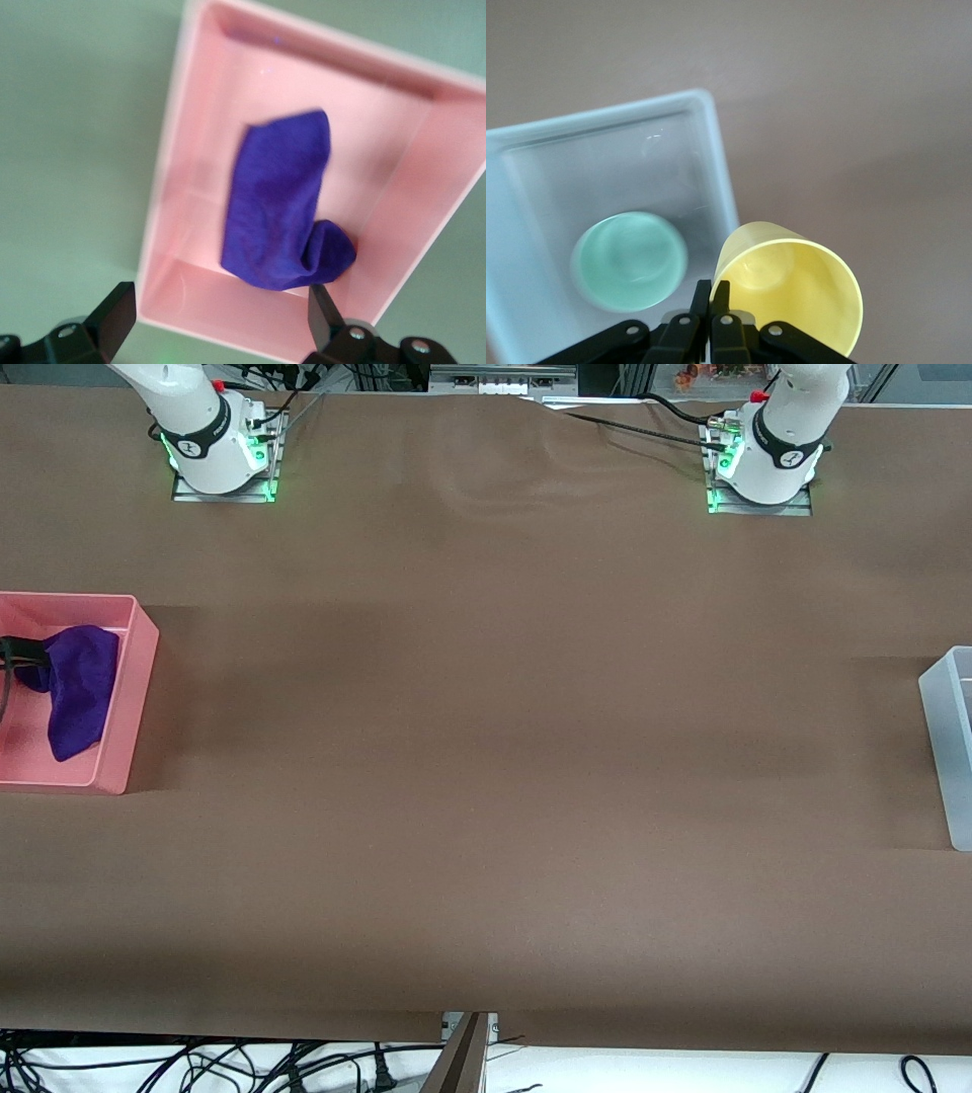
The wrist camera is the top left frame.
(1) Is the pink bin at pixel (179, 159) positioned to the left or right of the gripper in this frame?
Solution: Left, I think.
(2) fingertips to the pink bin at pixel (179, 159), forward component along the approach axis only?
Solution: Looks like 12.2 centimetres.
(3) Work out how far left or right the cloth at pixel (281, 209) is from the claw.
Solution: Probably 5.3 centimetres right.
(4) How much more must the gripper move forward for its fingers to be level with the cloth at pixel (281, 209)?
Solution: 16.8 centimetres ahead.
